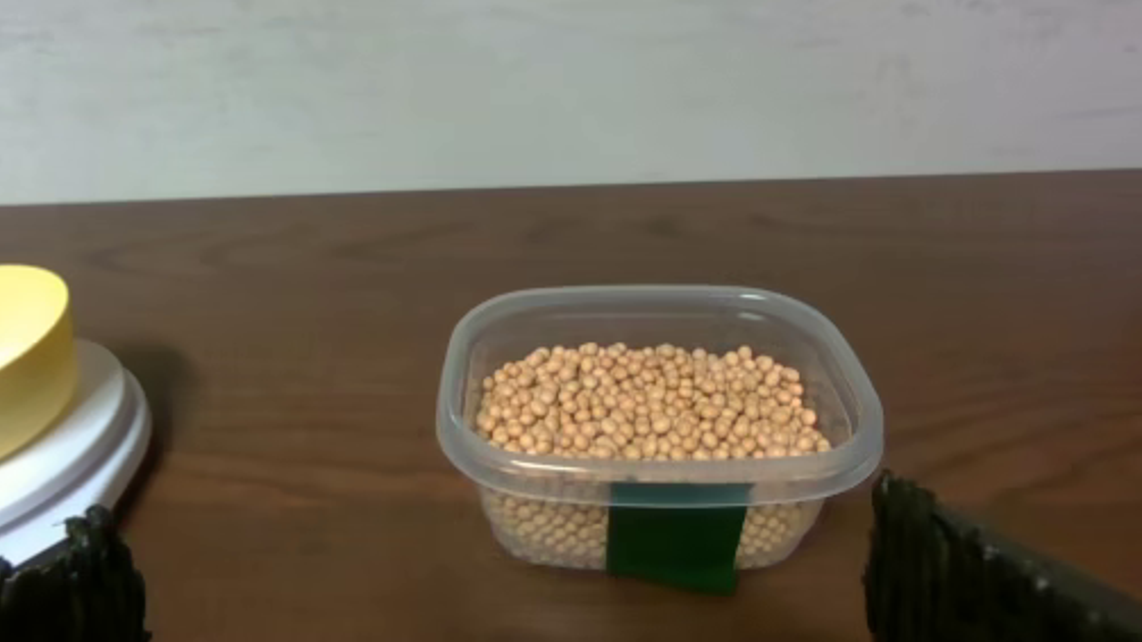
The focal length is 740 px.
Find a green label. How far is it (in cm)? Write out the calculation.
Position in the image: (668, 543)
Endpoints: (610, 533), (739, 540)
Size in the image = √((739 - 610)² + (540 - 533)²) = 129 px
Actual size ≈ 4.5 cm
Depth = focal length × actual size / size in the image = 740 × 4.5 / 129 = 25.8 cm
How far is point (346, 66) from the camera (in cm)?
57.1
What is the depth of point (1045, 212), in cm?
52.9
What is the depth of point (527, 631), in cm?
27.2
